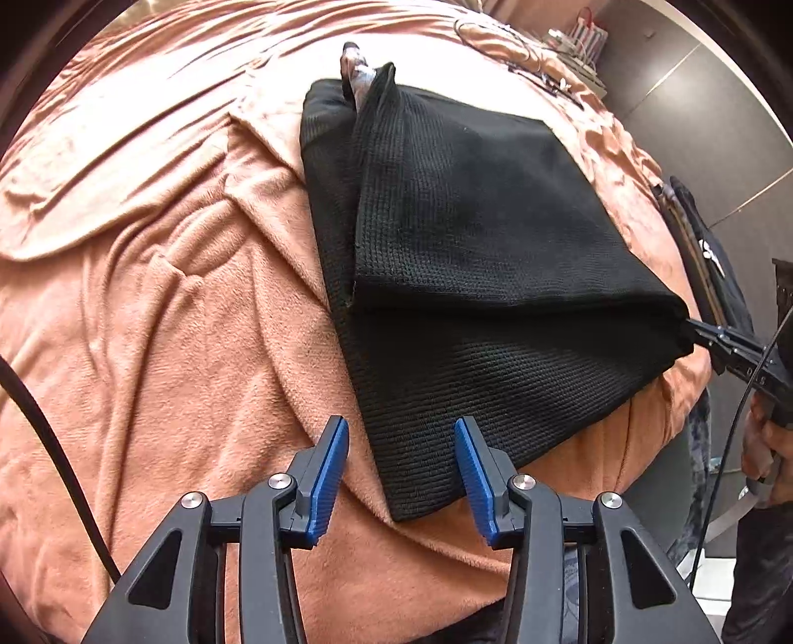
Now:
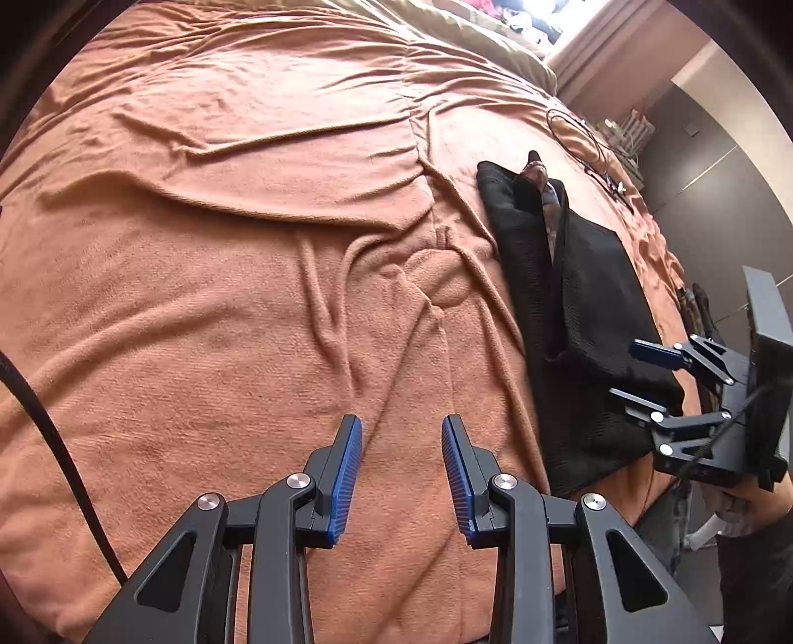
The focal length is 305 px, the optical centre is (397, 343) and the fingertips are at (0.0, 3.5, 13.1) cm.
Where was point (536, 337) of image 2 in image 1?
[337, 275]
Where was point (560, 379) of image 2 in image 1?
[394, 327]
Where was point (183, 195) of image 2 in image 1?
[20, 256]
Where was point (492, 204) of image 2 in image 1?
[303, 122]
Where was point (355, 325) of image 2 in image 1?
[114, 327]
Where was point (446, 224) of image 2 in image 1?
[228, 171]
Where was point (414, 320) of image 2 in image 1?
[156, 302]
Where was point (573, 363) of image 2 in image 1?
[390, 299]
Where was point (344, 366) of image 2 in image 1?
[100, 372]
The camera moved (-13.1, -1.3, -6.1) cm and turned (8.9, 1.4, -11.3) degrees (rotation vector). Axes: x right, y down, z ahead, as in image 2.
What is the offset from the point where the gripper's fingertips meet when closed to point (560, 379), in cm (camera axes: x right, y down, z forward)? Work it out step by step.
In image 1: (394, 327)
Lens distortion: too large to triangulate
Depth ≈ 19.9 cm
Right of the camera ≈ 11.9 cm
Down from the camera ≈ 2.6 cm
Offset = (right, down, depth) - fingertips = (11.9, 2.6, 19.9) - (0.0, 3.5, 13.1) = (11.9, -0.9, 6.8) cm
Would the fingertips close on that exact spot? no
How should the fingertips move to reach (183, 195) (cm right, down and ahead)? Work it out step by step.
In image 1: (20, 256)
Lens distortion: too large to triangulate
Depth ≈ 14.8 cm
Right of the camera ≈ -14.4 cm
Down from the camera ≈ -9.9 cm
Offset = (right, down, depth) - fingertips = (-14.4, -9.9, 14.8) - (0.0, 3.5, 13.1) = (-14.4, -13.4, 1.7) cm
Would the fingertips close on that exact spot? no
